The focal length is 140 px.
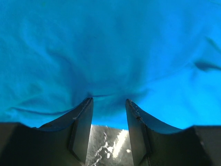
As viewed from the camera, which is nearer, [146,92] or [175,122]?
[146,92]

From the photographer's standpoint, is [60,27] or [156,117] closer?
[60,27]

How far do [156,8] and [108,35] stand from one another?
47 mm

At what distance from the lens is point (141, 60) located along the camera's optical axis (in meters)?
0.134

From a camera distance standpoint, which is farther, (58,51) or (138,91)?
(138,91)

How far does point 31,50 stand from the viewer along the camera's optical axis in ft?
0.400

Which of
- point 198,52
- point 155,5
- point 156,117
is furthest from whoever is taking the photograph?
point 156,117

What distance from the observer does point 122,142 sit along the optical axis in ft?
0.654

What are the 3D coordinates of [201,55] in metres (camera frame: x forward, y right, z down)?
(0.136, 0.093, -0.029)

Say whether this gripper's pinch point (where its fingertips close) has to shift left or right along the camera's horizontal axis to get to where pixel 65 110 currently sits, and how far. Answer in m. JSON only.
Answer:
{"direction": "left", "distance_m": 0.051}

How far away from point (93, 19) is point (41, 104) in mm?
107

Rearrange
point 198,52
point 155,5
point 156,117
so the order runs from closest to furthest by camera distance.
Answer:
1. point 155,5
2. point 198,52
3. point 156,117

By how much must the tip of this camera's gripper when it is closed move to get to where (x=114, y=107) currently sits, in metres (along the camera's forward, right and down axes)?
(0.008, 0.006, 0.008)

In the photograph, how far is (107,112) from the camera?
16.1cm

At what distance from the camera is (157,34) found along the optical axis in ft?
0.405

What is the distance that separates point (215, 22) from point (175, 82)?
0.065m

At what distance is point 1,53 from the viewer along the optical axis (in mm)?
121

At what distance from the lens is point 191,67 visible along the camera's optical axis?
5.57 inches

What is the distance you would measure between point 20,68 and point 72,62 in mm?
51

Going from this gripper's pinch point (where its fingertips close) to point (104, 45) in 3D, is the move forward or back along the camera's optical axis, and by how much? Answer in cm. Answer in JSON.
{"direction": "back", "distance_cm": 2.3}

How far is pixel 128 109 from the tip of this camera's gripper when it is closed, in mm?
25

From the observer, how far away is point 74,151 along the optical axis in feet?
0.258

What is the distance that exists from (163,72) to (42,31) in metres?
0.121

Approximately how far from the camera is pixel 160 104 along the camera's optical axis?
160mm

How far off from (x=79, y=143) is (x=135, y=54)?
92mm

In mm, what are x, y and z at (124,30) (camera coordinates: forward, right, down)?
(121, 12, -48)

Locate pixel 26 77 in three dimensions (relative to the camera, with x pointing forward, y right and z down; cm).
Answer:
(13.4, -8.5, -0.6)
